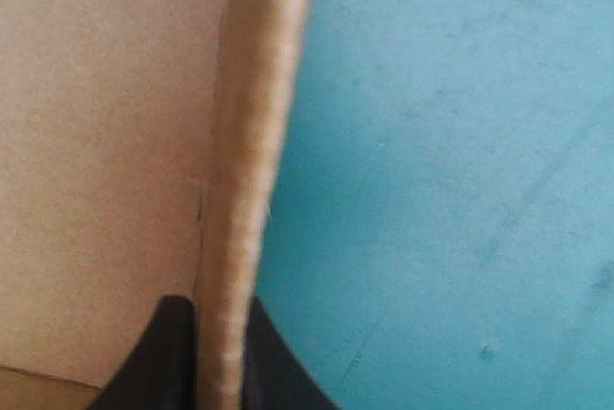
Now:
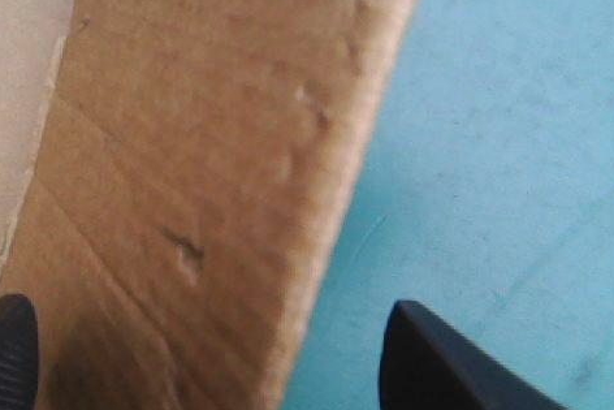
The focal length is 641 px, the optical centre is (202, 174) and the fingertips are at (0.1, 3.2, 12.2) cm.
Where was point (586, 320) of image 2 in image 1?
[603, 225]
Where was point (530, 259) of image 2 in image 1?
[539, 168]
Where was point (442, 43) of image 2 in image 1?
out of view
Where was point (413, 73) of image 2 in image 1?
out of view
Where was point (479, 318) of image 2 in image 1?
[492, 233]
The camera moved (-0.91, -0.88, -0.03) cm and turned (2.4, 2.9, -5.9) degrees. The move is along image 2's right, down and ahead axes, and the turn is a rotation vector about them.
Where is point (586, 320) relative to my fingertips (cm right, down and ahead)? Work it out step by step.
In image 1: (603, 225)
Lens distortion: small
Without the rotation = (603, 225) rotated by (-2.4, -2.9, 5.9) degrees = (553, 289)
Parallax in x = 553 - 586 = -33 px
Pixels from centre = 553 - 202 = 351 px
Depth = (focal length * move right - pixels from centre * move ahead) / parallax = (641 * (-0.91) - 351 * (-0.03)) / (-33) = (-583.31 - (-10.53)) / (-33) = -572.78 / (-33) = 17.4 cm
Right of the camera ≈ 10.3 cm
Down from the camera ≈ 3.9 cm
From the fingertips = (right, down, depth) - fingertips = (10.3, 3.9, 17.4) - (0.1, 3.2, 12.2) = (10.2, 0.7, 5.2) cm
Would closing now pinch that exact spot? no
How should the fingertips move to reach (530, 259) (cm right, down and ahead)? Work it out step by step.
In image 1: (539, 168)
Lens distortion: small
Without the rotation = (539, 168) rotated by (-2.4, -2.9, 5.9) degrees = (497, 227)
Parallax in x = 497 - 530 = -33 px
Pixels from centre = 497 - 202 = 295 px
Depth = (focal length * move right - pixels from centre * move ahead) / parallax = (641 * (-0.91) - 295 * (-0.03)) / (-33) = (-583.31 - (-8.85)) / (-33) = -574.46 / (-33) = 17.4 cm
Right of the camera = (x - centre x) * depth / focal length = (530 - 202) * 17.4 / 641 = 8.9 cm
Down from the camera = (y - centre y) * depth / focal length = (259 - 174) * 17.4 / 641 = 2.3 cm
From the fingertips = (right, down, depth) - fingertips = (8.9, 2.3, 17.4) - (0.1, 3.2, 12.2) = (8.8, -0.9, 5.2) cm
Would closing now pinch that exact spot? no
